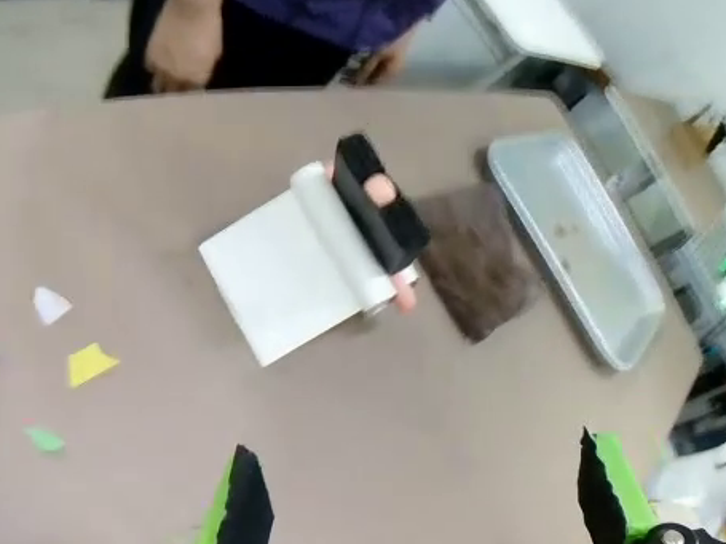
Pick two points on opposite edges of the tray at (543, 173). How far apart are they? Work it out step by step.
Physical size: about 37.4 cm
Edges: (523, 136), (646, 349)
Apparent size = sqrt((646 - 523)^2 + (349 - 136)^2) = 246 px
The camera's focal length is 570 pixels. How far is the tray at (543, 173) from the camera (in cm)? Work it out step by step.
Depth = focal length * physical size / apparent size = 570 * 37.4 / 246 = 86.7 cm
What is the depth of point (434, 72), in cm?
278.2
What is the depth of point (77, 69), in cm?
134.0
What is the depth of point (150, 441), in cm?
32.4
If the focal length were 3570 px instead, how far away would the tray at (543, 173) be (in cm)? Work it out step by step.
Depth = focal length * physical size / apparent size = 3570 * 37.4 / 246 = 542.8 cm
